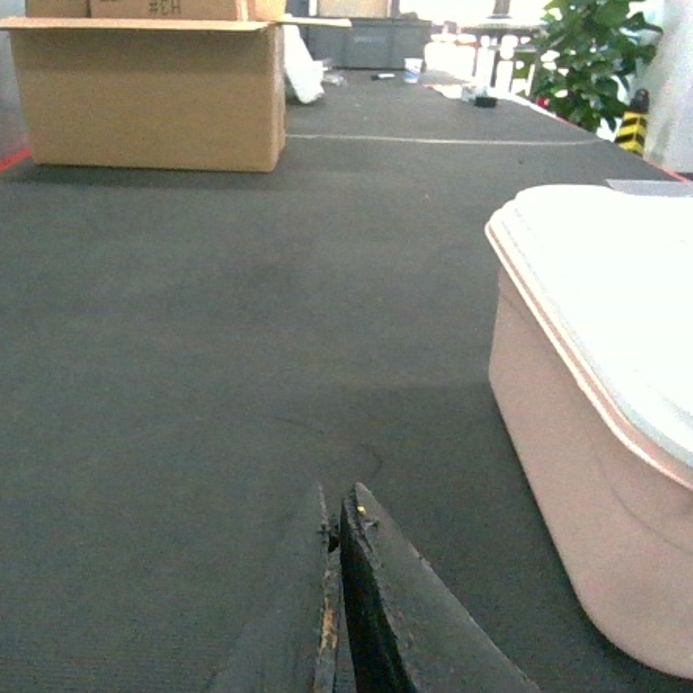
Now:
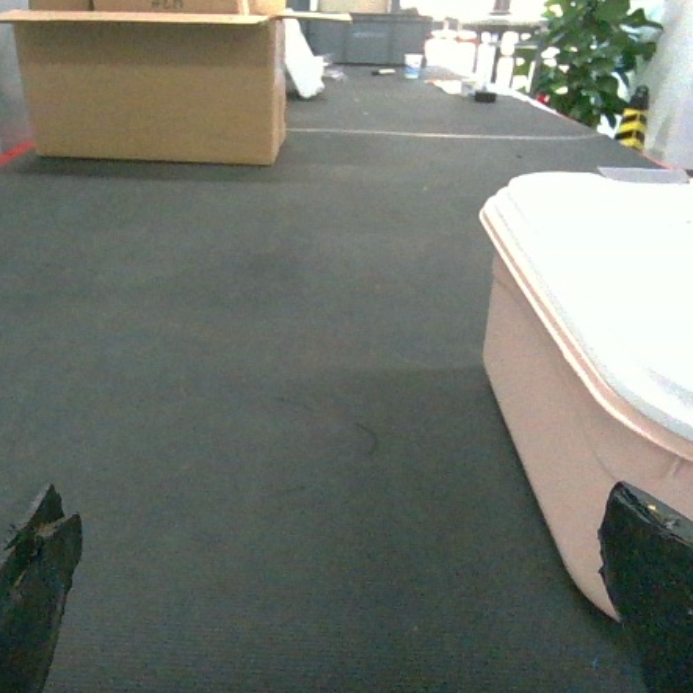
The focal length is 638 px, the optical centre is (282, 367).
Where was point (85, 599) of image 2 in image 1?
[78, 635]
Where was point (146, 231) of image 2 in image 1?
[144, 241]
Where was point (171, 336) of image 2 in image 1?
[169, 351]
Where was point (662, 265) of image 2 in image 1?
[678, 286]
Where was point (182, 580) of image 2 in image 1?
[180, 614]
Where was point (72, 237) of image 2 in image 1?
[69, 248]
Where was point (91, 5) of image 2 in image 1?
[88, 12]
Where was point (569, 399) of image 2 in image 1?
[582, 426]
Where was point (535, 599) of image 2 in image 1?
[547, 633]
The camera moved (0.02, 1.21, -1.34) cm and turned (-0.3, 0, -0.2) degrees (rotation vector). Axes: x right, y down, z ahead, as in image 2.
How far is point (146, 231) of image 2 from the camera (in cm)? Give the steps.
In image 1: (144, 241)
Lens distortion: small
With the camera's turn undone = (144, 241) rotated by (0.3, 0, 0.2) degrees = (144, 237)
Shift in y = 237 − 231 = 6 px, too small to triangulate
Estimated depth ≈ 86.5 cm
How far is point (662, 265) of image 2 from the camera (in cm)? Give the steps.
In image 1: (678, 286)
Lens distortion: small
With the camera's turn undone = (678, 286) rotated by (0.3, 0, 0.2) degrees = (679, 284)
Shift in y = 284 − 265 = 19 px
Pixels from centre = 284 − 367 = -83 px
Depth = (focal length × move down − pixels from centre × move ahead) ÷ shift = (638 × 1.21 − (-83) × (-1.34)) ÷ 19 = (771.98 − 111.22) ÷ 19 = 660.76 ÷ 19 = 34.8 cm
